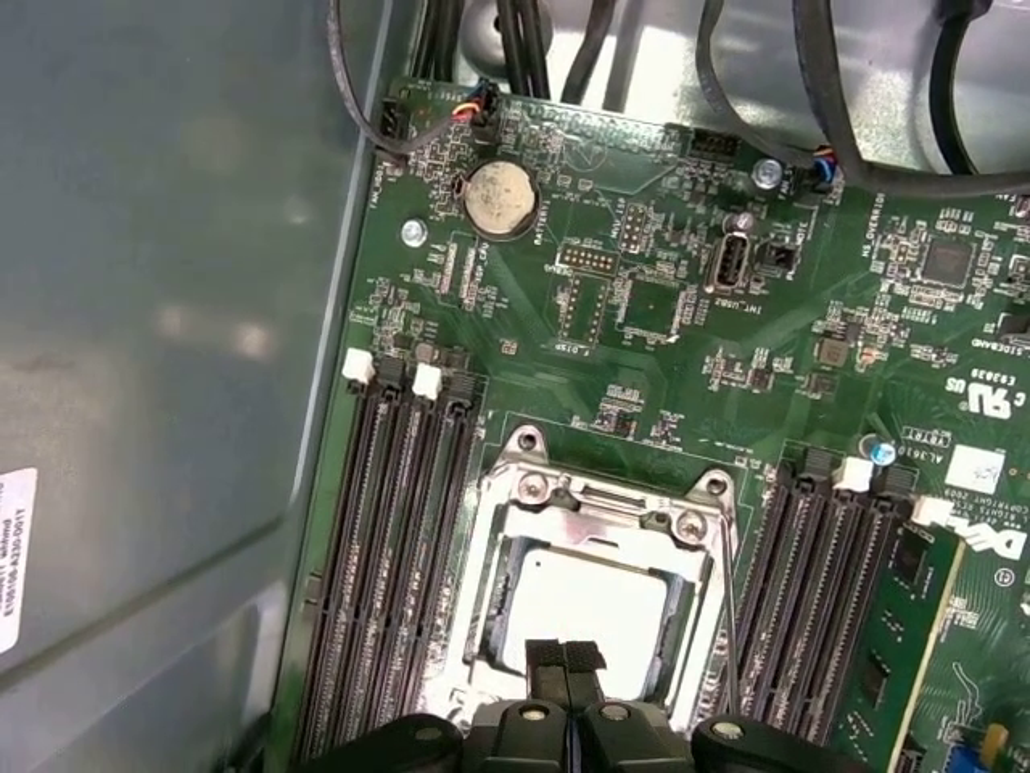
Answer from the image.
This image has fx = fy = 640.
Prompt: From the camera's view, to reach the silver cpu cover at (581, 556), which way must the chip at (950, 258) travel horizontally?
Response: left

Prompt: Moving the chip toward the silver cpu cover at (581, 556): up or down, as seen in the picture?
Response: down

